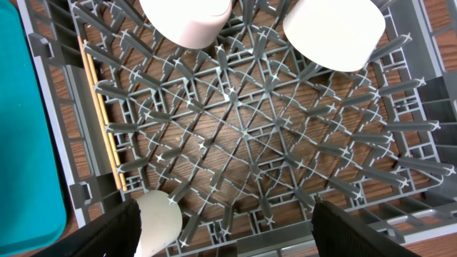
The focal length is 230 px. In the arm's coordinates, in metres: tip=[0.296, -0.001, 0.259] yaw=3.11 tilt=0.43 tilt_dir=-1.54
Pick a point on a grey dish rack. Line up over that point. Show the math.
Grey dish rack: at (408, 57)
Spot straight below the gripper: (232, 151)
Offset right in the image: about 0.252 m
Offset up in the image: about 0.138 m
Image right, in the arm's axes = (cos(yaw), sin(yaw)) = (cos(3.11), sin(3.11)) = (-1.000, 0.032)
Image up, in the arm's axes = (-sin(yaw), cos(yaw)) = (-0.032, -1.000)
Move = offset right * image right + offset up * image up = 0.252 * (-1.000, 0.032) + 0.138 * (-0.032, -1.000) = (-0.256, -0.130) m
Goal = tip + move = (0.296, -0.001) + (-0.256, -0.130) = (0.040, -0.131) m
Distance to move = sqrt((-0.256)^2 + (-0.130)^2) = 0.287 m
Lined up already (within 0.02 m)? 0.287 >= 0.02, so no
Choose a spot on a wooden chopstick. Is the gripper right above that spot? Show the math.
Wooden chopstick: at (119, 185)
Spot straight below the gripper: (232, 151)
Offset right in the image: about -0.169 m
Offset up in the image: about -0.052 m
Image right, in the arm's axes = (cos(yaw), sin(yaw)) = (cos(3.11), sin(3.11)) = (-1.000, 0.032)
Image up, in the arm's axes = (-sin(yaw), cos(yaw)) = (-0.032, -1.000)
Move = offset right * image right + offset up * image up = -0.169 * (-1.000, 0.032) + (-0.052) * (-0.032, -1.000) = (0.171, 0.047) m
Goal = tip + move = (0.296, -0.001) + (0.171, 0.047) = (0.467, 0.046) m
Distance to move = sqrt(0.171^2 + 0.047^2) = 0.177 m
Lined up (within 0.02 m)? 0.177 >= 0.02, so no
